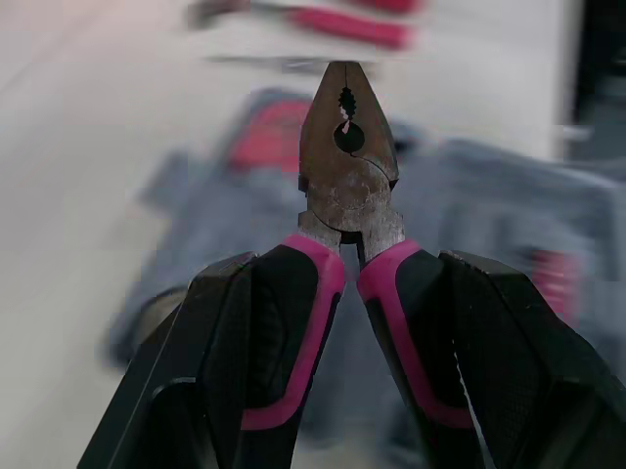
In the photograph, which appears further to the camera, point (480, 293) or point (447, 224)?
point (447, 224)

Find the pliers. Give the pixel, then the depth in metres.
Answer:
(347, 166), 0.106 metres

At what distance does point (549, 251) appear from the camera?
0.700 feet

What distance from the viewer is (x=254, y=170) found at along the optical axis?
239mm

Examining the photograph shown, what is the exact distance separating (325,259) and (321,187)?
0.024 meters

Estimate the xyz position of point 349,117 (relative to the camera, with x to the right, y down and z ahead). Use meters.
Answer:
(0.011, -0.033, 0.110)

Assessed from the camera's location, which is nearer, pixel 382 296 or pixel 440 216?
pixel 382 296

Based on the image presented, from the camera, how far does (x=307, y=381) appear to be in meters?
0.078

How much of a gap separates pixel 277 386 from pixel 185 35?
1.107 feet

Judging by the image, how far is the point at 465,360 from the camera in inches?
3.00

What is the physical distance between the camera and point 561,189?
0.235 metres

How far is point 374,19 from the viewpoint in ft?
1.129

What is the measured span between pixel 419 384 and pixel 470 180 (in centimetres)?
19.2

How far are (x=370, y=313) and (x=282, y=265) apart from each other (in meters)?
0.023

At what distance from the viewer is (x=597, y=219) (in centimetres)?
23.2

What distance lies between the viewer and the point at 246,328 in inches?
3.07

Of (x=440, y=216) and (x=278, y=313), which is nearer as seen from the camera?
(x=278, y=313)

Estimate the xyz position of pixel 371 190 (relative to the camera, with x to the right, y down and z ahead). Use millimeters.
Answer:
(16, -12, 103)
